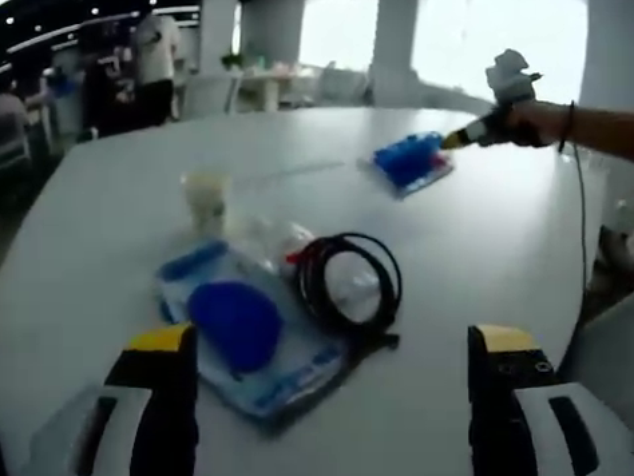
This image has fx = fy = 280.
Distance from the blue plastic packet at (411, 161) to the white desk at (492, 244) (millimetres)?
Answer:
196 millimetres
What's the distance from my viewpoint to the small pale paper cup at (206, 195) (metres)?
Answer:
0.330 metres
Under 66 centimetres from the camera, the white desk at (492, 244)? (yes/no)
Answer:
Yes
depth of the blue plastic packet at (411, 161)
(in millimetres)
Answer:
377 millimetres
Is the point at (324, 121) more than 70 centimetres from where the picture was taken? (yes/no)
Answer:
Yes
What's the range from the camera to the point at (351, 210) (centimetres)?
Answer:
45.8 centimetres
